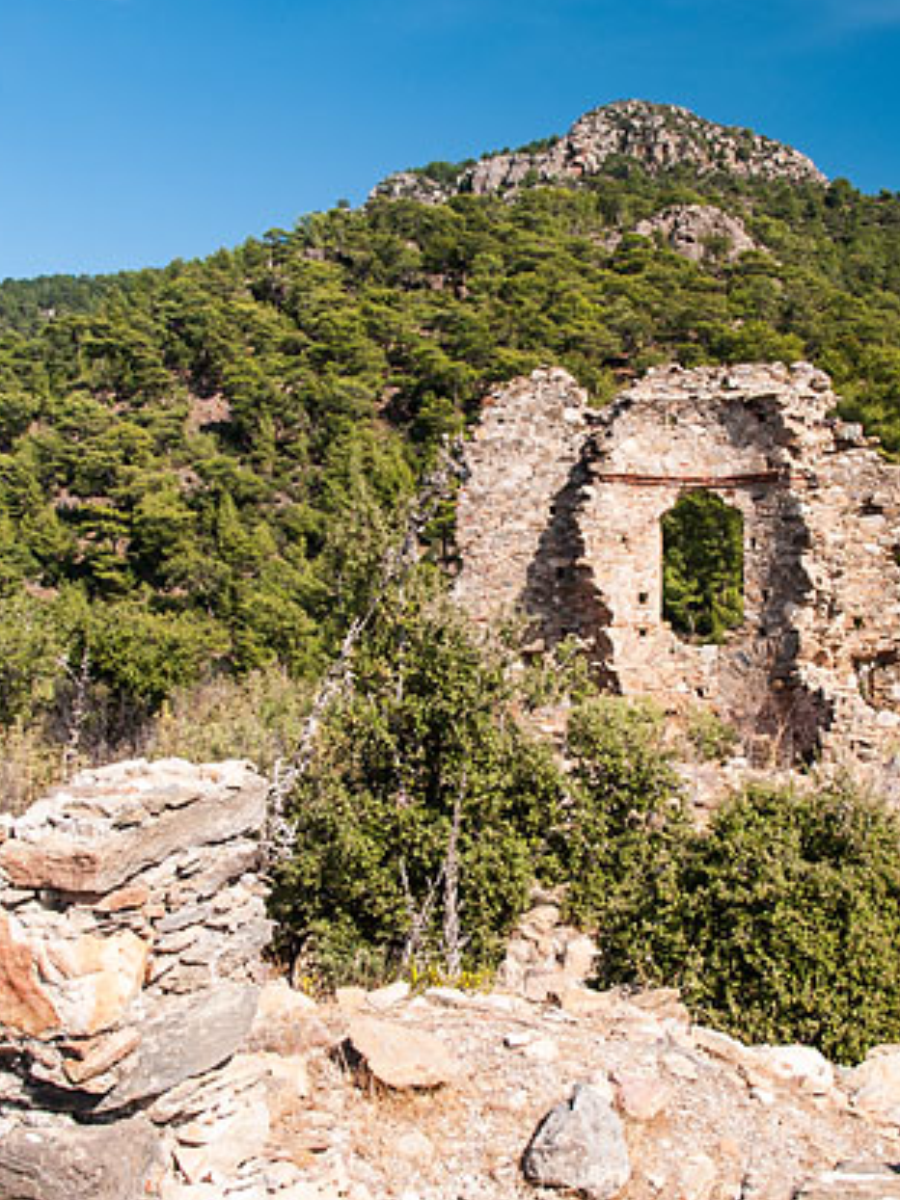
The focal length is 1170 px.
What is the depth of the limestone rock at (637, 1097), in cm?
517.2
